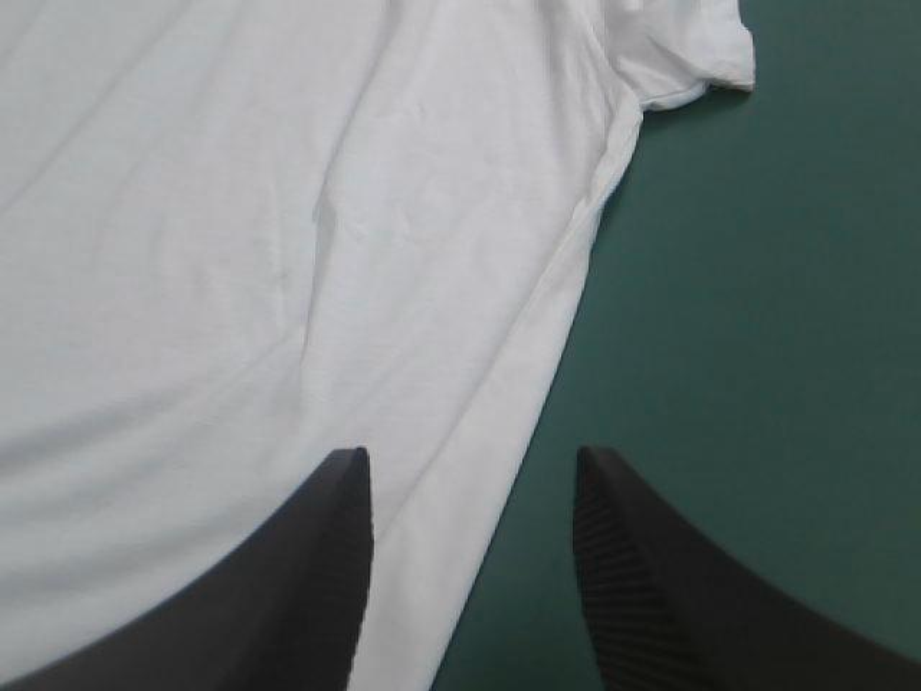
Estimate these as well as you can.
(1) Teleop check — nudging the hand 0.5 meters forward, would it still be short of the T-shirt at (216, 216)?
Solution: No.
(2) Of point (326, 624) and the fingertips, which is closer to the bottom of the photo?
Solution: Point (326, 624).
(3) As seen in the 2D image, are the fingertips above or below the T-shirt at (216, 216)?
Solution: Below.
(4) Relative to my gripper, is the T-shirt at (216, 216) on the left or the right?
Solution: Left.
